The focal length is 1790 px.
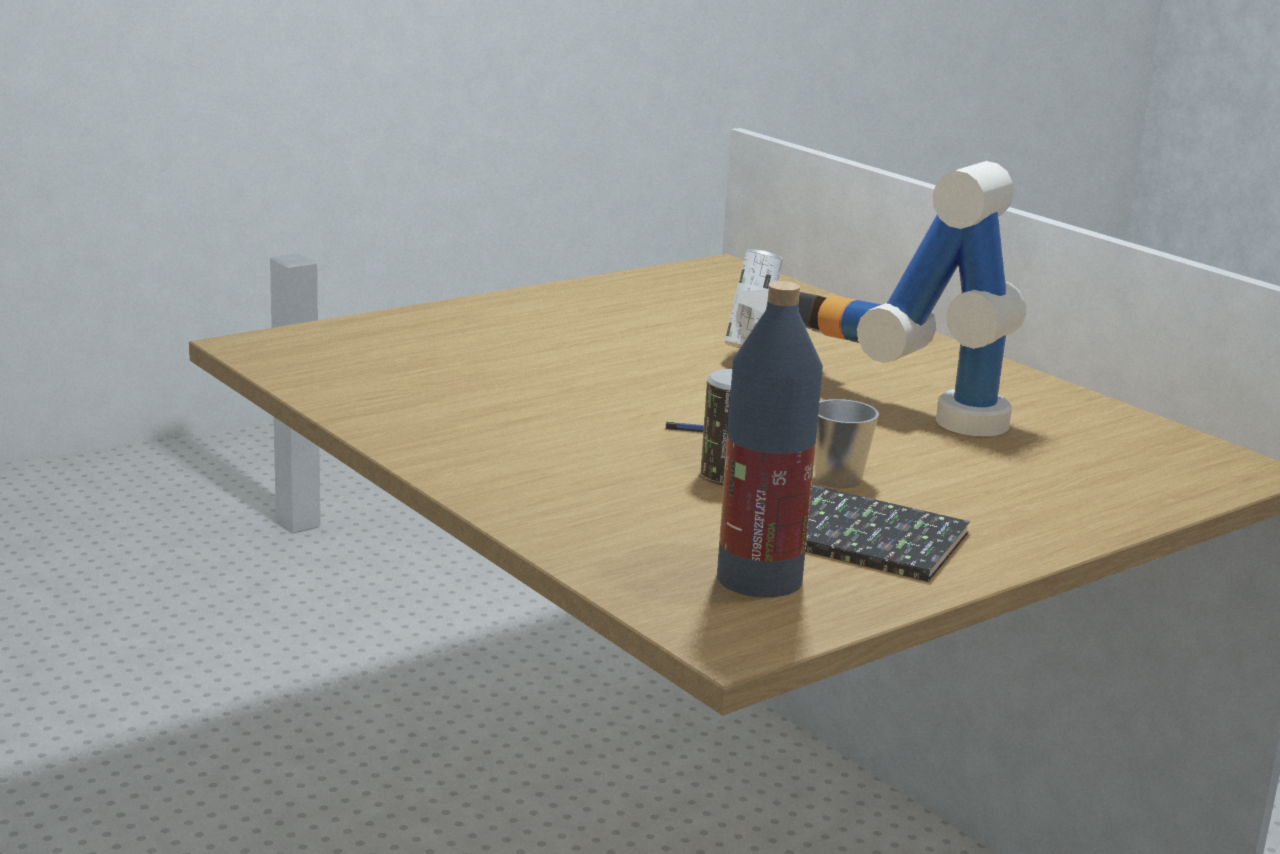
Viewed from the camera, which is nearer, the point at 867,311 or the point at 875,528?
the point at 875,528

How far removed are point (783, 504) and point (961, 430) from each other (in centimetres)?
55.5

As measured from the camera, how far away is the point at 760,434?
1726mm

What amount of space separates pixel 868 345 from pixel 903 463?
0.19 metres

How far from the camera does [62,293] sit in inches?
153.21

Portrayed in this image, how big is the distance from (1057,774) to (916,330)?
2.541 ft

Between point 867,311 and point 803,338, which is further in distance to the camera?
point 867,311

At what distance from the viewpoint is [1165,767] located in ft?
8.03

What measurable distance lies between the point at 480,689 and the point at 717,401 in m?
1.27

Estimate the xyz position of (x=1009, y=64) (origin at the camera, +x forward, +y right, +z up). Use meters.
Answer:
(5.114, 1.056, 1.036)

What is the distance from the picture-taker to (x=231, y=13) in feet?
12.74

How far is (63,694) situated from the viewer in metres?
3.04

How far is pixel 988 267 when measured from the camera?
7.167ft

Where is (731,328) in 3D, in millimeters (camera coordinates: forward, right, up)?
(2427, 124, 134)

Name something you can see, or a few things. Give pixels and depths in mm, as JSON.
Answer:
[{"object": "can", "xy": [751, 279], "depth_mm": 2416}, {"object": "book", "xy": [881, 534], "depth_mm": 1912}]

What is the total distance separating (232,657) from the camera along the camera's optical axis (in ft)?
10.45

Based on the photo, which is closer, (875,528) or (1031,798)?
(875,528)

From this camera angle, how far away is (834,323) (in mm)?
2307
